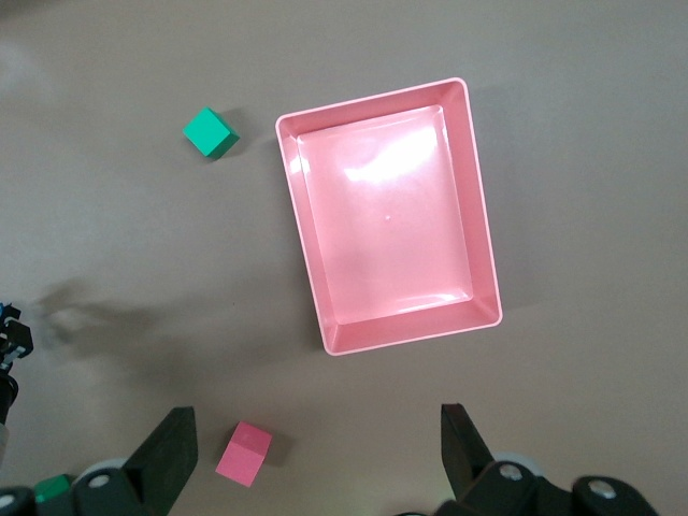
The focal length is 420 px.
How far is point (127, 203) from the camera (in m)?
0.638
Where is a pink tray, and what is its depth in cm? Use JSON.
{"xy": [383, 169], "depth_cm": 61.7}
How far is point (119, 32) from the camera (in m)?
0.597
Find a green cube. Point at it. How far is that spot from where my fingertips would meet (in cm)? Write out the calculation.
Where the fingertips would meet: pixel (319, 411), depth ≈ 16.4 cm
Green cube: pixel (209, 131), depth ≈ 56.9 cm
Ahead = object depth − fingertip depth = 56.9 − 16.4 = 40.5 cm
Right of the fingertips ≈ -17.8 cm
Down from the fingertips ≈ -23.6 cm
Total distance = √(ahead² + right² + down²) = √(40.5² + (-17.8)² + (-23.6)²) = 50.1 cm
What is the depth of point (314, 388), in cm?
68.0
